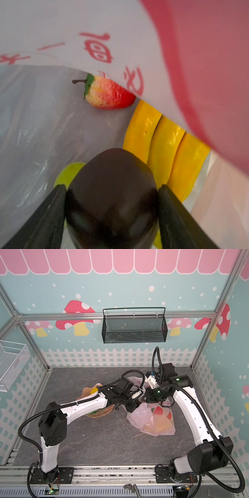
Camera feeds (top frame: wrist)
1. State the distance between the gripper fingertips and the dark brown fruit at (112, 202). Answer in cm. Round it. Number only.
2
